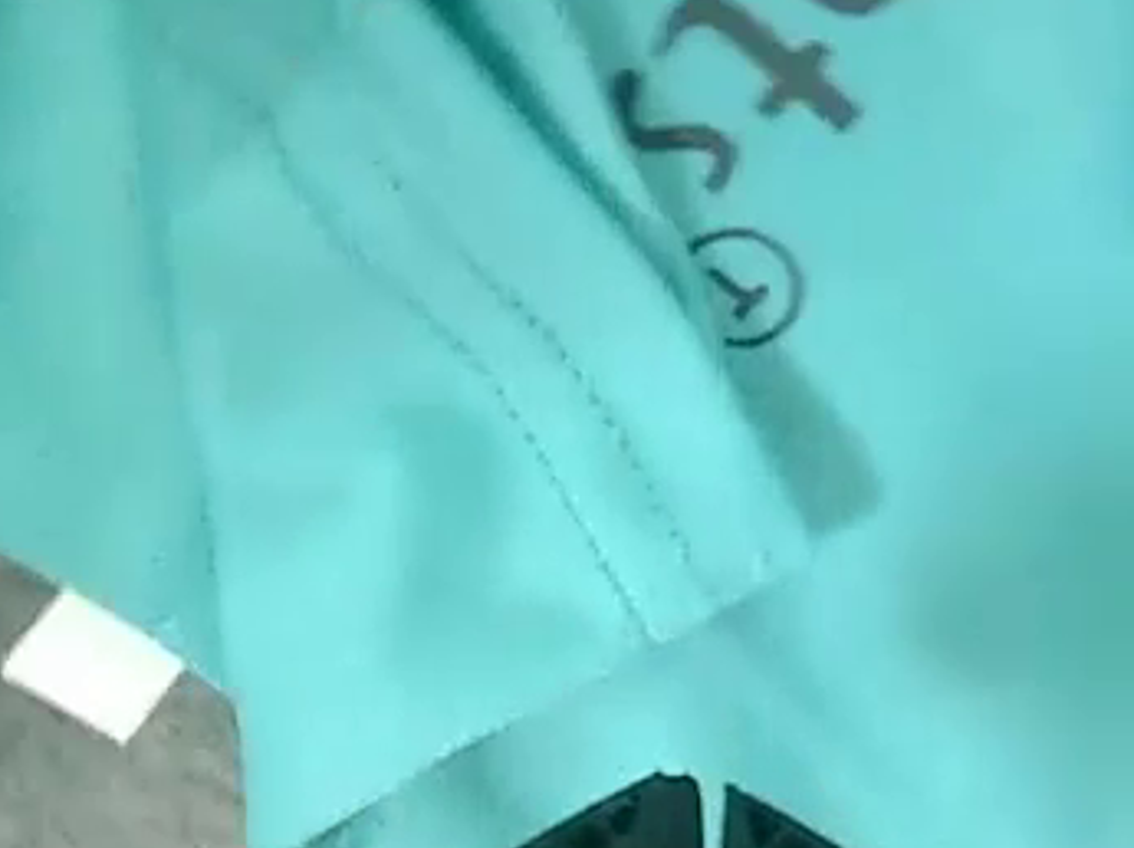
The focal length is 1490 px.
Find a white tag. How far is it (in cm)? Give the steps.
Pixel: (90, 668)
Opposite edges: (27, 628), (156, 706)
Apparent size = √((156 - 27)² + (706 - 628)²) = 151 px
Actual size ≈ 1.8 cm
Distance = focal length × actual size / apparent size = 1490 × 1.8 / 151 = 17.8 cm
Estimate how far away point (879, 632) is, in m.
0.184
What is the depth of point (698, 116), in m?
0.156
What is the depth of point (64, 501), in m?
0.178
